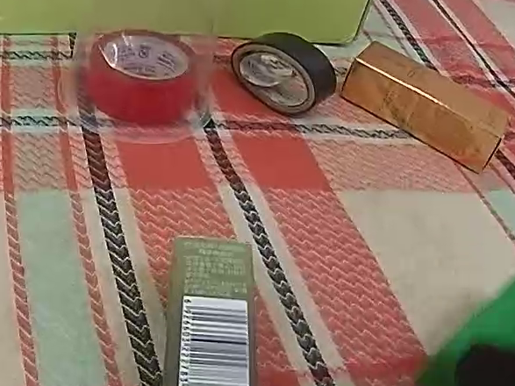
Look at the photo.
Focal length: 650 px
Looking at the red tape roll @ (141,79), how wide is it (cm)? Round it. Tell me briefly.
About 5 centimetres across.
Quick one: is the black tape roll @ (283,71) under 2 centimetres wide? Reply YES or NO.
NO.
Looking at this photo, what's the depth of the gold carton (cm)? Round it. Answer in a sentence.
That's 30 centimetres.
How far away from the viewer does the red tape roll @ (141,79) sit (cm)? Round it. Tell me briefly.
Roughly 25 centimetres from the viewpoint.
